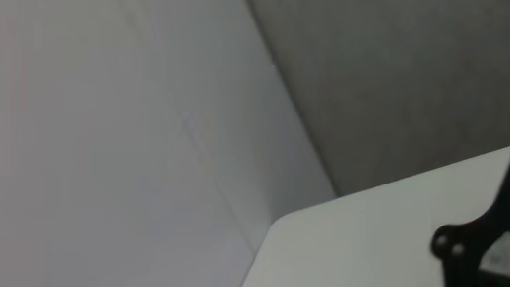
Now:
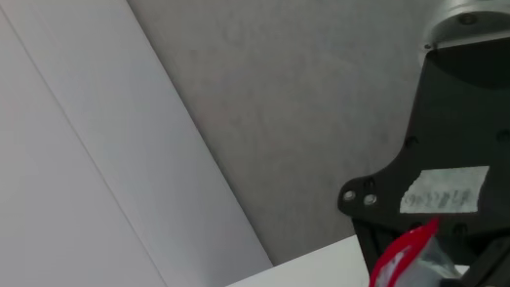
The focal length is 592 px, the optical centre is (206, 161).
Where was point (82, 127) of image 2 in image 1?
[155, 49]
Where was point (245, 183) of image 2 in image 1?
[313, 108]
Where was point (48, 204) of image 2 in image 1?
[121, 129]
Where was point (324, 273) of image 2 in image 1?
[391, 211]
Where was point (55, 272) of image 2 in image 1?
[127, 196]
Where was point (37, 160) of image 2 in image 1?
[112, 84]
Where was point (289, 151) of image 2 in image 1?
[362, 79]
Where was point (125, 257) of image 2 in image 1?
[192, 182]
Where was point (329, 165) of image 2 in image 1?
[404, 95]
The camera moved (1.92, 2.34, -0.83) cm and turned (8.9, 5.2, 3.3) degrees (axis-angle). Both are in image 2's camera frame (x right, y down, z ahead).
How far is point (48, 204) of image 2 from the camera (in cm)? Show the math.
Match in image 1: (121, 129)
Lens distortion: small
Without the rotation = (121, 129) rotated by (-8.9, -5.2, -3.3) degrees = (66, 228)
Disparity in y = 228 − 204 = 24 px
Pixels from centre = 228 − 161 = 67 px
Depth = (focal length × move down − pixels from centre × move ahead) ÷ disparity = (592 × 2.34 − 67 × (-0.83)) ÷ 24 = (1385.28 − (-55.61)) ÷ 24 = 1440.89 ÷ 24 = 60.0 cm
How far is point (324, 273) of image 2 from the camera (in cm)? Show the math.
Match in image 1: (391, 211)
Lens distortion: small
Without the rotation = (391, 211) rotated by (-8.9, -5.2, -3.3) degrees = (342, 294)
Disparity in y = 294 − 273 = 21 px
Pixels from centre = 294 − 161 = 133 px
Depth = (focal length × move down − pixels from centre × move ahead) ÷ disparity = (592 × 2.34 − 133 × (-0.83)) ÷ 21 = (1385.28 − (-110.39)) ÷ 21 = 1495.67 ÷ 21 = 71.2 cm
